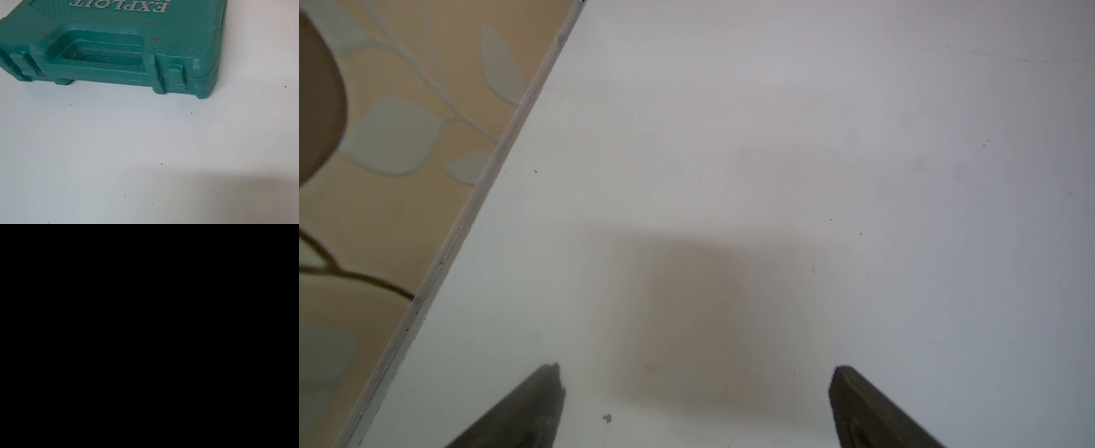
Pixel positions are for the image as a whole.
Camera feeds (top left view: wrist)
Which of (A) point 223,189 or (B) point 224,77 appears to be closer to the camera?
(A) point 223,189

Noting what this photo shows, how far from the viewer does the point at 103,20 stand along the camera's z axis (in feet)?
0.929

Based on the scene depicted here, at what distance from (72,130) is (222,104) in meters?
0.167

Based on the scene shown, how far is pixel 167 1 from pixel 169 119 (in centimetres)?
14.4

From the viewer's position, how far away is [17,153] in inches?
10.38

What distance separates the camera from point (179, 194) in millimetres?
196

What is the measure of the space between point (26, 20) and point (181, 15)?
0.576 feet

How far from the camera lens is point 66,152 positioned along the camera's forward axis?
251 mm

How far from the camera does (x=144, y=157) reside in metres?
0.227

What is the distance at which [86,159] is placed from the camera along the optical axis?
241 millimetres

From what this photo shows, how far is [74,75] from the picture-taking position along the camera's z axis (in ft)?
0.893

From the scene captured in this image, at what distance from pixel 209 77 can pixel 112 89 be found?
124mm

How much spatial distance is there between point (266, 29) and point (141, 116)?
0.232m

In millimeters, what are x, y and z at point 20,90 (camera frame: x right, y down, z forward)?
(-147, -21, 320)

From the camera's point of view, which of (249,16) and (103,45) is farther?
(249,16)

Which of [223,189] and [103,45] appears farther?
[103,45]

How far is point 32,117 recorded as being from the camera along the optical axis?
290 millimetres

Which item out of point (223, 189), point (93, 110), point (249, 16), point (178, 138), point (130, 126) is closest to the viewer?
point (223, 189)

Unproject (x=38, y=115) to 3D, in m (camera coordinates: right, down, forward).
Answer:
(-0.118, 0.006, 0.290)

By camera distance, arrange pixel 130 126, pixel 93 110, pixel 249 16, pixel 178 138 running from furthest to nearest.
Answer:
1. pixel 249 16
2. pixel 93 110
3. pixel 130 126
4. pixel 178 138

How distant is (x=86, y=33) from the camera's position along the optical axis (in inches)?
11.22

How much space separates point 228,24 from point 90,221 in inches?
12.16

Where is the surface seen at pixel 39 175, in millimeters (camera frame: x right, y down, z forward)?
(-101, 58, 243)
